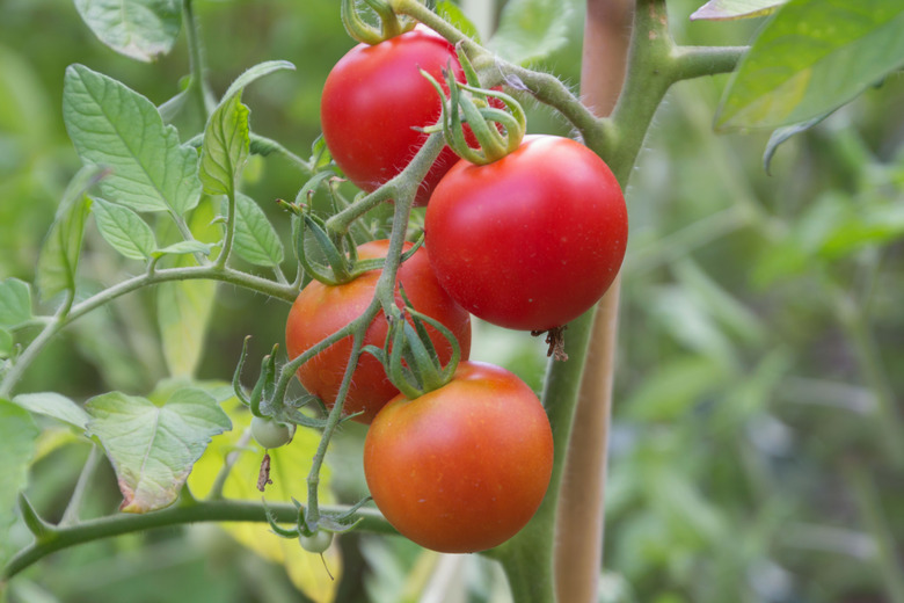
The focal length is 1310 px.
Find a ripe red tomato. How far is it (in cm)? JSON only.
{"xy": [529, 233], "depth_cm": 38.8}
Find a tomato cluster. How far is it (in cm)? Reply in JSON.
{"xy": [463, 269], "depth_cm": 39.6}
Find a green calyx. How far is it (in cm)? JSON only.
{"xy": [479, 116], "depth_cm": 38.5}
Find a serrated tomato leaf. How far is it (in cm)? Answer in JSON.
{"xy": [129, 144], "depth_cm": 43.3}
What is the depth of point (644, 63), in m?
0.45
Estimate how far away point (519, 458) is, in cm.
39.4
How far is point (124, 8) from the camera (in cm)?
45.0
